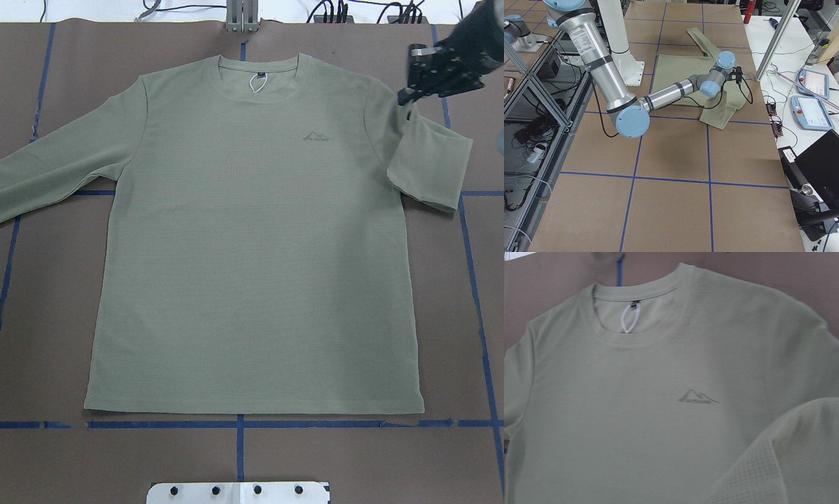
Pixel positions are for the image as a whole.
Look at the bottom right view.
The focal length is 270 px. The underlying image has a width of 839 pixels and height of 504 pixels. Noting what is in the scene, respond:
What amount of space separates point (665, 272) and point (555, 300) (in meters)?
0.234

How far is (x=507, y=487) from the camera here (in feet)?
1.736

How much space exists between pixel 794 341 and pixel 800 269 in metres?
0.092

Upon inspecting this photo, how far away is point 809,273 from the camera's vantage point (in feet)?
1.100

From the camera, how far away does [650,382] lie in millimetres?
418

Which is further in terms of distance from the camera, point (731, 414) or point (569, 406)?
point (569, 406)

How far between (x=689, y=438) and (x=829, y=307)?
0.241 metres

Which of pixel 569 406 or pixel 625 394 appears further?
pixel 569 406

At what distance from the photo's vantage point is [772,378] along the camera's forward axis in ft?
1.121

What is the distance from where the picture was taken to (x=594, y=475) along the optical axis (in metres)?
0.443

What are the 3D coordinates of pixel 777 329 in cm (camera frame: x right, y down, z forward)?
(13.5, -6.2, 34.5)

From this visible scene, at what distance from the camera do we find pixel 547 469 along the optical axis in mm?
490

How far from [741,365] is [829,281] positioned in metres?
0.144

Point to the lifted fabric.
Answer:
(797, 463)

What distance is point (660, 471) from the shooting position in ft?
1.290

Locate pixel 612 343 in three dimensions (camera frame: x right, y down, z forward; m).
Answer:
(-0.098, -0.057, 0.457)

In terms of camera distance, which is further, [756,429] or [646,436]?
[646,436]

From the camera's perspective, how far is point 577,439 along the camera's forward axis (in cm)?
46.6
